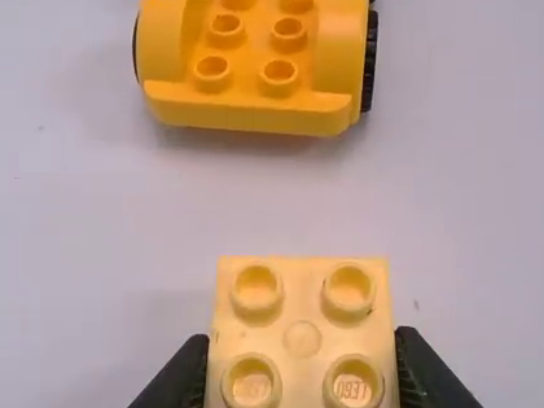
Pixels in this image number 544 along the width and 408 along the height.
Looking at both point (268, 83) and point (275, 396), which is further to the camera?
point (268, 83)

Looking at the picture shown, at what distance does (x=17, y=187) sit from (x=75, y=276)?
33 mm

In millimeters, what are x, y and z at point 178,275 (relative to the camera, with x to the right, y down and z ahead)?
(-21, 16, 118)

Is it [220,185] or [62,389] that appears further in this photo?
[220,185]

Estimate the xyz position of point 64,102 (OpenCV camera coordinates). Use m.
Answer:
(-0.060, -0.029, 0.149)

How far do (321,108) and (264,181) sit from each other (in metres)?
0.03

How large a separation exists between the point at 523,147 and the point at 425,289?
5.1 cm

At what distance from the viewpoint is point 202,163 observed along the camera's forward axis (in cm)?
13.4

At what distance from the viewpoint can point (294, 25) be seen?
127 mm

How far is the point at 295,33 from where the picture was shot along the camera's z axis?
0.421ft

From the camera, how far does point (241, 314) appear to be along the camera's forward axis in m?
0.09

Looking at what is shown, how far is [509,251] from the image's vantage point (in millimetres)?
116

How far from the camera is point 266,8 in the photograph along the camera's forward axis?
0.13 m

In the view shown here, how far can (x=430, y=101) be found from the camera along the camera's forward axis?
0.464ft

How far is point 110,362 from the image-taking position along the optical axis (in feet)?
0.35

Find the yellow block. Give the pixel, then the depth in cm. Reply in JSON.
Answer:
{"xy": [302, 342], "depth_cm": 8.7}

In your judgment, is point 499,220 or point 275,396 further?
point 499,220

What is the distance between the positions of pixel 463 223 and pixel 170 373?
0.255 feet
